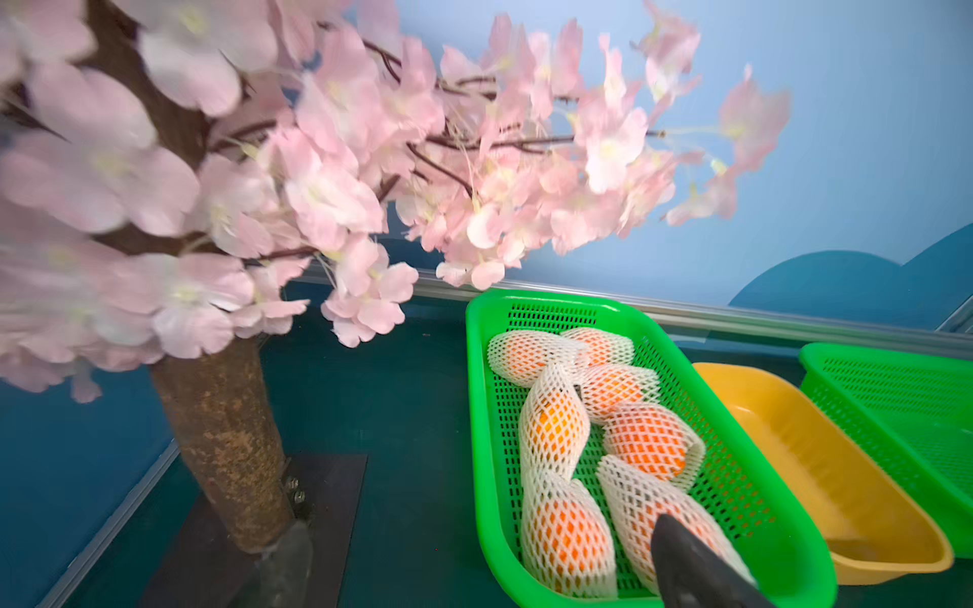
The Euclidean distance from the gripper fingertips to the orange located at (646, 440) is 11.6 inches.
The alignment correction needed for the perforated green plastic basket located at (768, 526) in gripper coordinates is 9.1 inches right and 6.8 inches down.
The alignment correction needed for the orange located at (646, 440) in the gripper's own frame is 6.4 inches right and 6.2 inches down.
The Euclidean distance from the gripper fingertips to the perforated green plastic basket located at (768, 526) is 12.2 inches.
